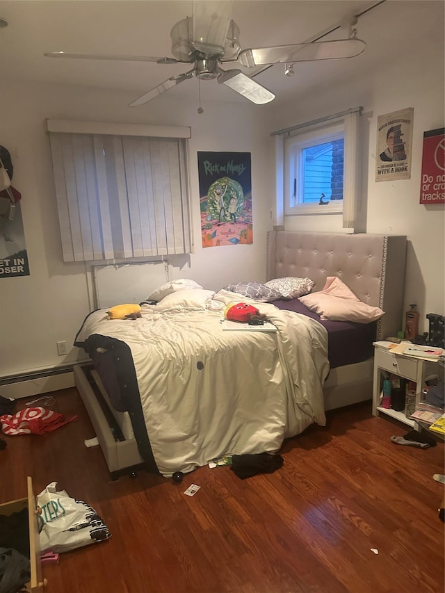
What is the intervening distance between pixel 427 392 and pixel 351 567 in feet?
4.13

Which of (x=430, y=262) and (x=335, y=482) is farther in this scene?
(x=430, y=262)

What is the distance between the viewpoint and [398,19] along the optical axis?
2.39 meters

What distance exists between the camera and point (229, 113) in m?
4.08

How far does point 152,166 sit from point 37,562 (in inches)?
123

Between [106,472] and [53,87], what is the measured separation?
301 centimetres

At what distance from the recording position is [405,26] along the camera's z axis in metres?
2.49

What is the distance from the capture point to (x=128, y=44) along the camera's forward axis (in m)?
2.56

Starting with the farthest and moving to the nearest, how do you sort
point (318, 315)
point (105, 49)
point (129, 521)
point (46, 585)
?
point (318, 315) > point (105, 49) > point (129, 521) > point (46, 585)

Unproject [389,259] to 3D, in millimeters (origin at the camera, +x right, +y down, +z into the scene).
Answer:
(1238, -273, 2996)

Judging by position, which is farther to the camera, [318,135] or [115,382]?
[318,135]

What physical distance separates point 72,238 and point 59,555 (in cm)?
245

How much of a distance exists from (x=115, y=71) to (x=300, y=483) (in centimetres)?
313

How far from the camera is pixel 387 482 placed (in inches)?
88.4

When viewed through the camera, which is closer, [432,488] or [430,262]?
[432,488]

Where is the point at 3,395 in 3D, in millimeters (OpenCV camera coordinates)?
(-1848, 835, 3422)

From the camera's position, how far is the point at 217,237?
13.8 ft

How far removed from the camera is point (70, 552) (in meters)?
1.86

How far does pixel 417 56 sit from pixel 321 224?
149 cm

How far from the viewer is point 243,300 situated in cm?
333

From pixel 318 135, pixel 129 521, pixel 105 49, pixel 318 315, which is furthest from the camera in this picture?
pixel 318 135

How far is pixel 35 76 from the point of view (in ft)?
10.3

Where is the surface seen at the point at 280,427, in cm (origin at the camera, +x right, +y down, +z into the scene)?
(37, 82, 255)
